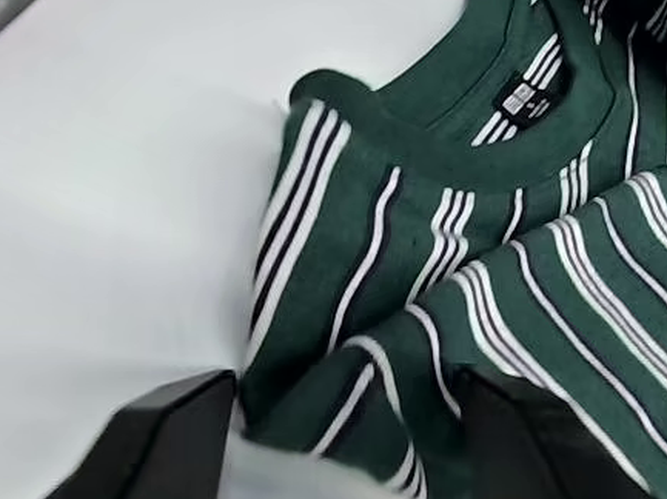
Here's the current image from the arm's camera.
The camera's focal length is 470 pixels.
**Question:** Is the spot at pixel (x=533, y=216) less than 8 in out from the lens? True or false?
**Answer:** true

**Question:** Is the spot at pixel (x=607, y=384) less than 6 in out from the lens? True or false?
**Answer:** true

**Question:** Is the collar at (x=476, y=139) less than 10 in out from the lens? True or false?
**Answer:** true

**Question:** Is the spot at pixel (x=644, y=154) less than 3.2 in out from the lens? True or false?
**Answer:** false

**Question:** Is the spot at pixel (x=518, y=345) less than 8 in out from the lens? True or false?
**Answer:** true

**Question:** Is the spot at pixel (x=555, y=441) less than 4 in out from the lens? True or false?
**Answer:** true

